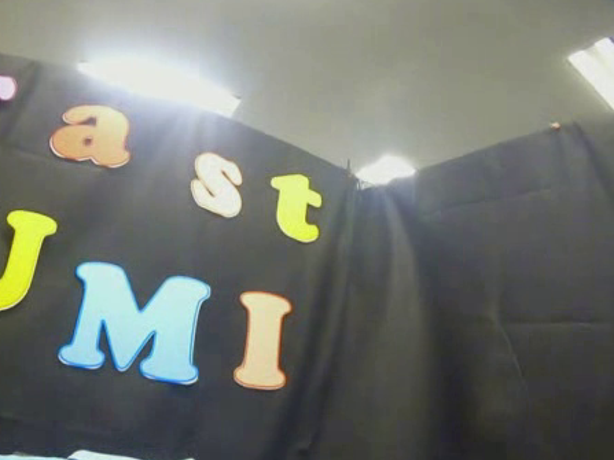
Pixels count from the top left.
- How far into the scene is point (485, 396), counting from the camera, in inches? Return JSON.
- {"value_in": 36.9}
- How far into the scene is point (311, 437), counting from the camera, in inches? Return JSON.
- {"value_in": 45.2}
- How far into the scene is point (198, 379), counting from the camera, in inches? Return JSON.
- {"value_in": 41.4}
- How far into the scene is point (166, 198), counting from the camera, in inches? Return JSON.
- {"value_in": 48.4}
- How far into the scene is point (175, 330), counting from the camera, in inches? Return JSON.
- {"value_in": 42.5}
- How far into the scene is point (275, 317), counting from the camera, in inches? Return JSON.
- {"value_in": 48.9}
